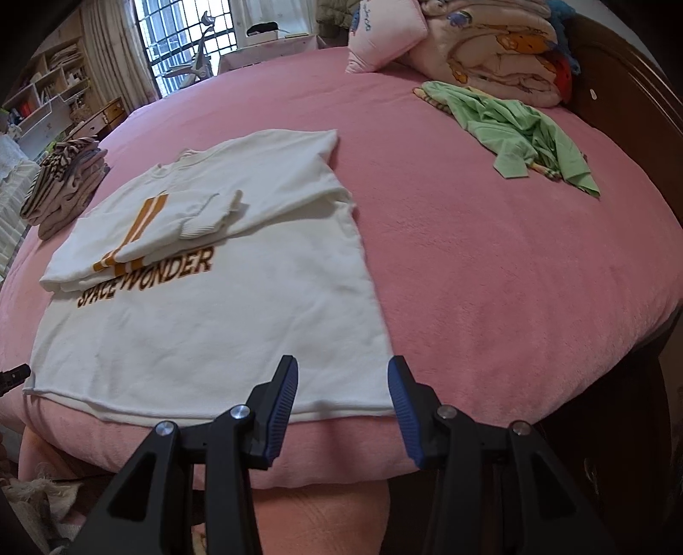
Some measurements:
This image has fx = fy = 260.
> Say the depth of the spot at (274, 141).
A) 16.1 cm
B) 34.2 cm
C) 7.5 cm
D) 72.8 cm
B
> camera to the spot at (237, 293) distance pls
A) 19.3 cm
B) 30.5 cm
A
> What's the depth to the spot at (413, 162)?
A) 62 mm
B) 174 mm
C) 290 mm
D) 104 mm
C
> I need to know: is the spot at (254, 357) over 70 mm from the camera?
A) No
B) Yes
B
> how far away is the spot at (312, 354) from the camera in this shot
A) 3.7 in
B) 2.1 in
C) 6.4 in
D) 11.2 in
C
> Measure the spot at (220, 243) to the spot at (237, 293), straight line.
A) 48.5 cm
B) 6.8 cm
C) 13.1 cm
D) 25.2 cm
B
